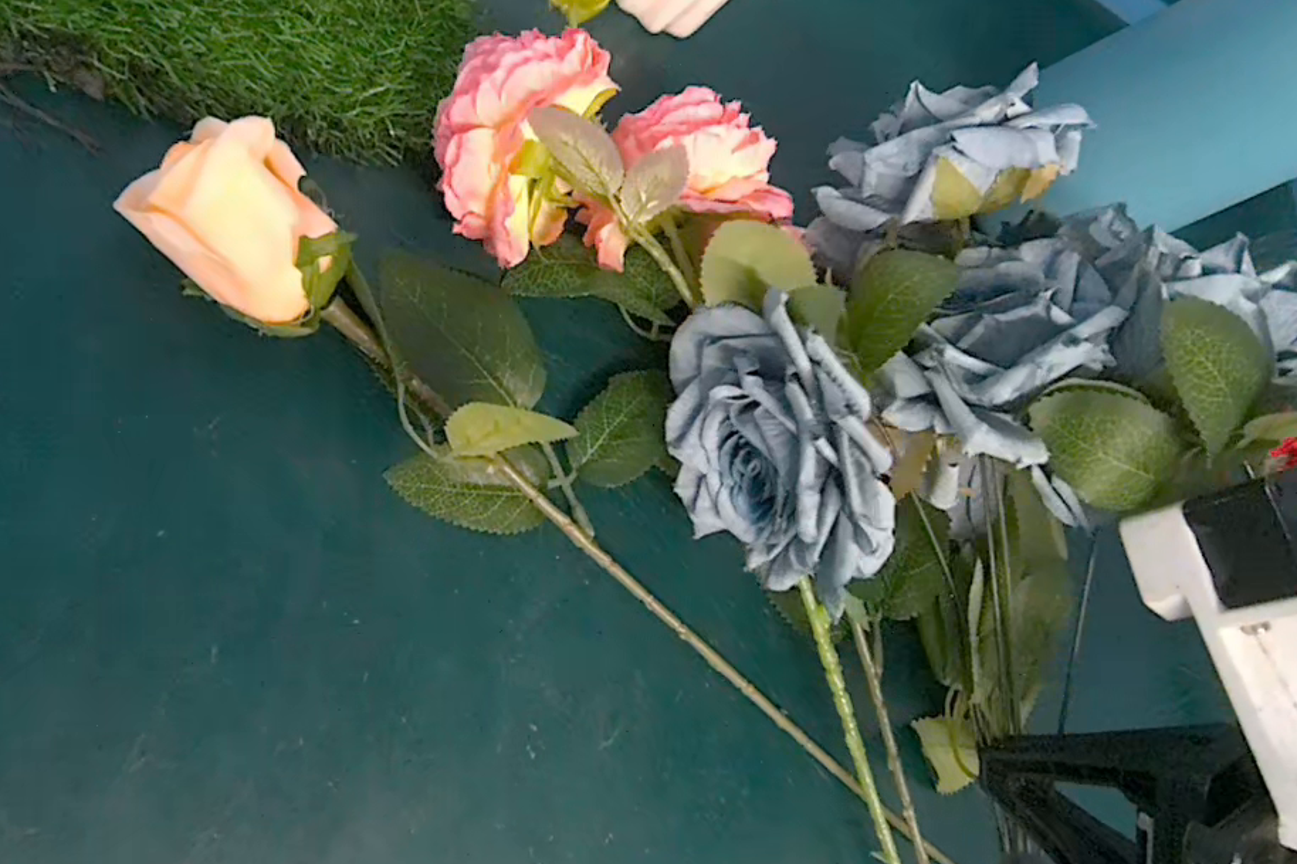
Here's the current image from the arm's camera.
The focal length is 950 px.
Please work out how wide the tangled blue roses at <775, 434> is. 6.0 centimetres
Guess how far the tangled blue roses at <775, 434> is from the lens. 28.5 centimetres
